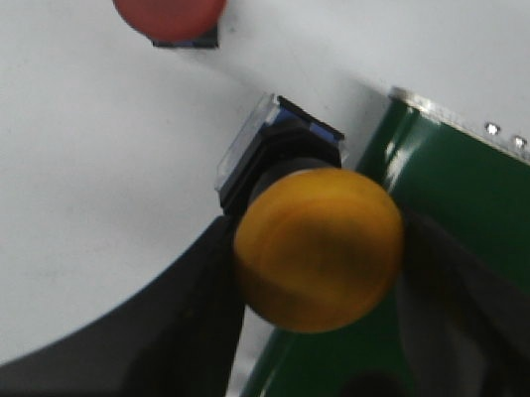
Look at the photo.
- Tell me the distance between the camera and the yellow button seen at (319,243). I need it in cm.
- Around 10.5 centimeters
- Tell me if the yellow button seen at (319,243) would slide into a 2 centimeters opening without touching the sides. Reply YES or NO.
- NO
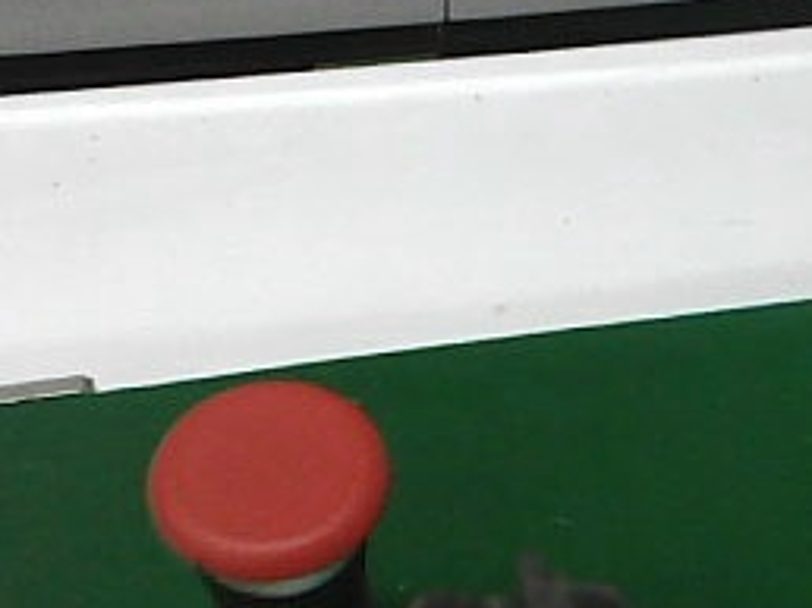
- Tell me the distance between the camera and the red button seen at (269,480). I need it in cm.
- Around 23.6 centimeters
- Tell me if the red button seen at (269,480) would slide into a 7.6 centimeters opening without touching the sides. Reply YES or NO.
- YES
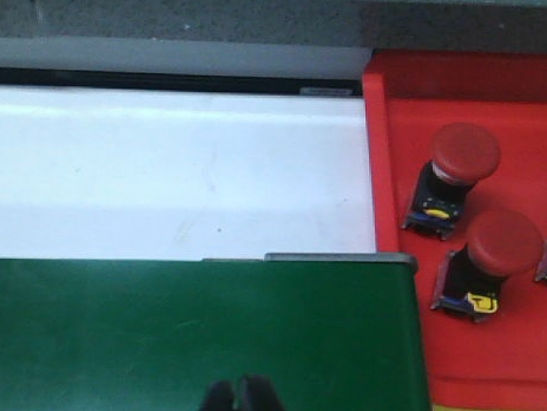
- Tell me the distance between the camera and the red button seen at (503,241). I need it in cm.
- Around 29.3 centimeters
